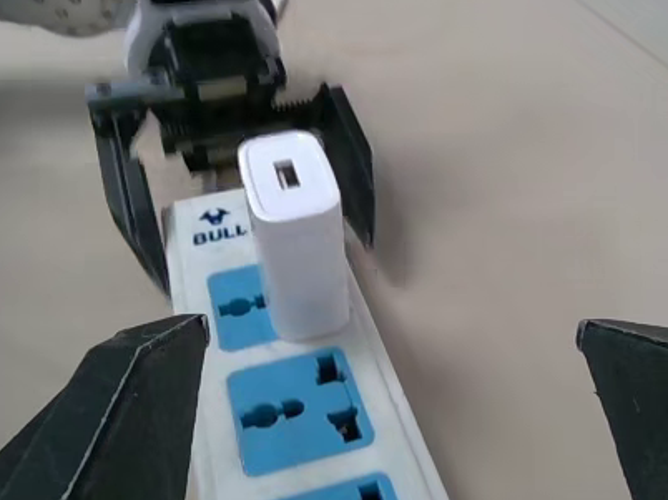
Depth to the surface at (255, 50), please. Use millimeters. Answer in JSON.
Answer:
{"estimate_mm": 252}
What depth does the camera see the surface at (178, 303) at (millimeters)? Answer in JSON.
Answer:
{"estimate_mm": 211}
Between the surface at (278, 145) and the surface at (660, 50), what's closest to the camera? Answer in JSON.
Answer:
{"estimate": "surface at (278, 145)"}
